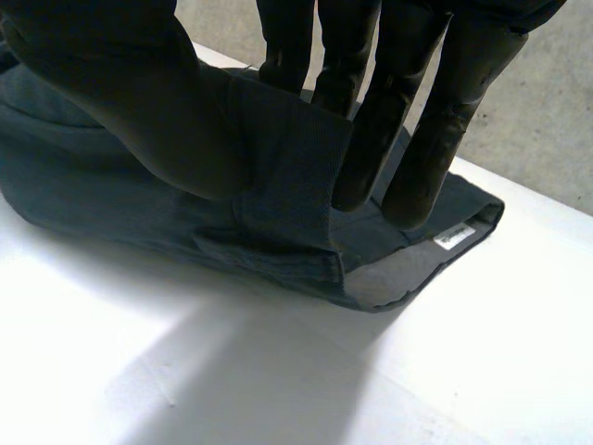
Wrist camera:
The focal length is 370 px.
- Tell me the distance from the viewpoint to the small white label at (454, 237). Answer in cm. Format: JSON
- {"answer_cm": 32.7}
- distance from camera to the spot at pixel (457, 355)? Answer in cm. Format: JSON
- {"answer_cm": 21.0}
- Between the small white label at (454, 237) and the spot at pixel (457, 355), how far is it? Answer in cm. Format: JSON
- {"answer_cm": 14.1}
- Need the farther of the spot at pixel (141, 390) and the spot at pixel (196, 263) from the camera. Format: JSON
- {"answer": "spot at pixel (196, 263)"}
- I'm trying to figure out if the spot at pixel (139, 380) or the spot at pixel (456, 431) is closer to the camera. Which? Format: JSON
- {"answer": "spot at pixel (139, 380)"}
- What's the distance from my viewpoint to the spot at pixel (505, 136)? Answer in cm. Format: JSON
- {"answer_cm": 58.4}
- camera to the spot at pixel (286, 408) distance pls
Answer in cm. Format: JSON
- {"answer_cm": 15.3}
